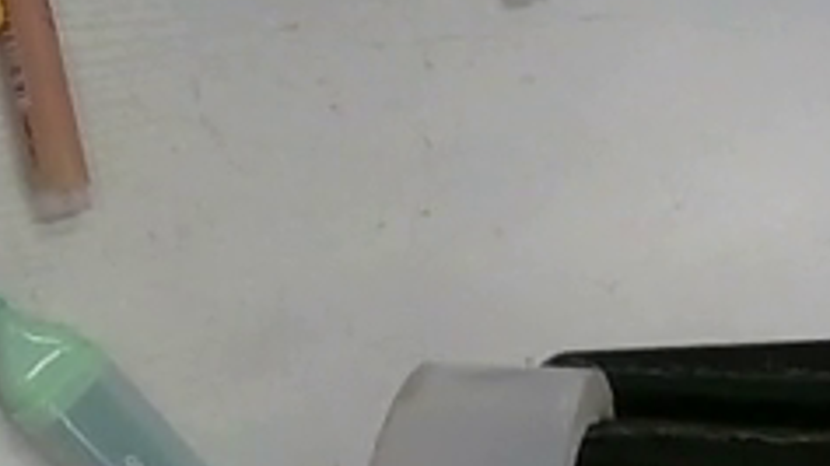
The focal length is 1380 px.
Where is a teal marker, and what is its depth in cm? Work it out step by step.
Pixel: (61, 387)
Edge pixels: (56, 465), (136, 392)
Apparent span = sqrt((136 - 56)^2 + (465 - 392)^2) = 108 px
Actual span ≈ 2.3 cm
Depth = focal length * actual span / apparent span = 1380 * 2.3 / 108 = 29.4 cm
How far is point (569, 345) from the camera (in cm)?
38.6
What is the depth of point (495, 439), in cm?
14.3
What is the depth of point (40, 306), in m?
0.297
